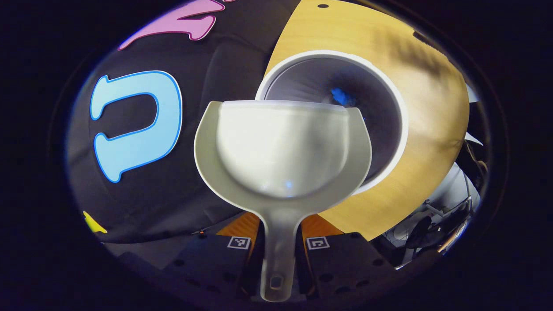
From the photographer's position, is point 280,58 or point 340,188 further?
point 280,58

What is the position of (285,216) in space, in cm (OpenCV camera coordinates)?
(0.8, 5.7, 10.6)

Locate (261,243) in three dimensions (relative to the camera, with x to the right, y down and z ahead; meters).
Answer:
(-0.011, 0.074, 0.085)

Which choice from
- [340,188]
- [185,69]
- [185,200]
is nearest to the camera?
[340,188]

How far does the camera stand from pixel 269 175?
14.7cm

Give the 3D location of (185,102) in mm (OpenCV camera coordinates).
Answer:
(-265, -176, 323)

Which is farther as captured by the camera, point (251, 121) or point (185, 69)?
point (185, 69)

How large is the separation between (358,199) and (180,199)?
74.5 cm

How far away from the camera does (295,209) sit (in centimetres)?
11.4

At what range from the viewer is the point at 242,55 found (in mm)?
342

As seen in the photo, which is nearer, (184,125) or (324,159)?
(324,159)

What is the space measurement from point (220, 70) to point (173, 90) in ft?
0.513

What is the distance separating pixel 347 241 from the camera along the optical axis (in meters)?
0.063

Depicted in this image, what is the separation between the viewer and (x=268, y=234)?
0.314 ft

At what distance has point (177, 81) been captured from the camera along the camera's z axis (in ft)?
0.849

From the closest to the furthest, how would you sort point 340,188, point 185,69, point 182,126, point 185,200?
point 340,188 → point 185,69 → point 182,126 → point 185,200

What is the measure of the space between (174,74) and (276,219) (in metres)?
0.427

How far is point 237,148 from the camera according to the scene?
0.152m

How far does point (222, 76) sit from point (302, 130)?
0.378m

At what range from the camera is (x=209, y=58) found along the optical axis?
0.908 ft

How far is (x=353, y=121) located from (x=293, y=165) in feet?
0.300

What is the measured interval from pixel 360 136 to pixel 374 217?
42.6 cm

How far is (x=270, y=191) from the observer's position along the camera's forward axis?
0.473ft
